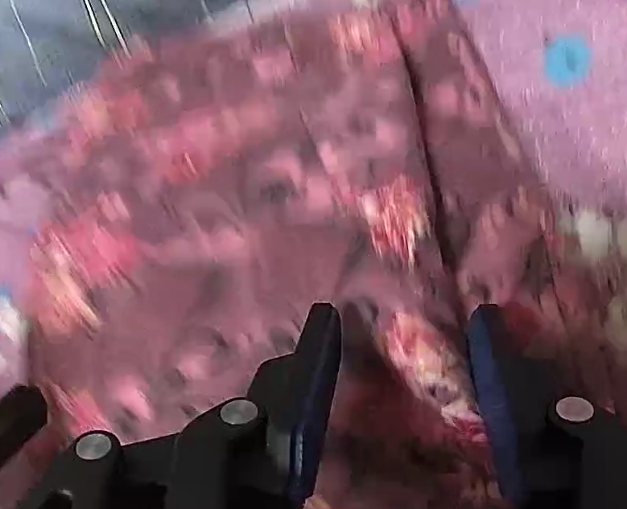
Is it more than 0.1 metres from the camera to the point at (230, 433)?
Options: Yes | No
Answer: No
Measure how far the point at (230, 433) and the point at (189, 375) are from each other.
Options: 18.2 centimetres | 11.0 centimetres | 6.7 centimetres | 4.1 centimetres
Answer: 6.7 centimetres
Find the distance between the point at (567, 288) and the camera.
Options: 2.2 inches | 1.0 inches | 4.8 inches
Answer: 4.8 inches
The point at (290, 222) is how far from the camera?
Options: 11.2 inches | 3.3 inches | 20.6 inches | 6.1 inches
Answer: 6.1 inches
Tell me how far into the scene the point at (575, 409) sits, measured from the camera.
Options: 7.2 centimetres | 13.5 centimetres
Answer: 7.2 centimetres
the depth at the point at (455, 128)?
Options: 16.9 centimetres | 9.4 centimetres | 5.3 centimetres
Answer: 16.9 centimetres
